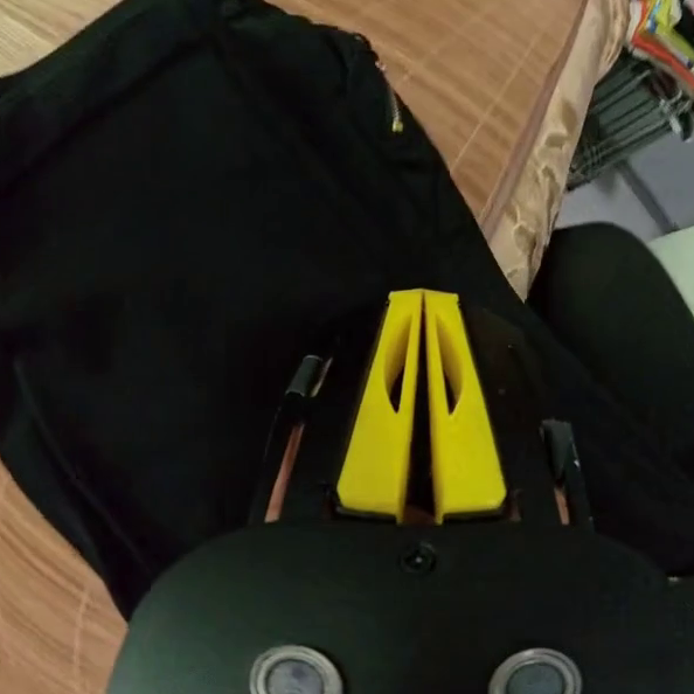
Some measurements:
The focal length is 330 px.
depth of the spot at (477, 103)
A: 206 mm
B: 396 mm
-> A
I'd like to know the distance between the spot at (477, 103) and the spot at (201, 180).
A: 220 mm
B: 123 mm
C: 69 mm
-> A
Along the viewing direction, how far away is the spot at (435, 48)?
A: 368 mm
B: 201 mm
-> B
Is the spot at (554, 91) less than 130 mm out from the lens?
A: No
B: Yes
-> A
What depth does the camera see the spot at (465, 140) at?
A: 1674 mm
B: 826 mm
C: 407 mm
D: 201 mm
-> D
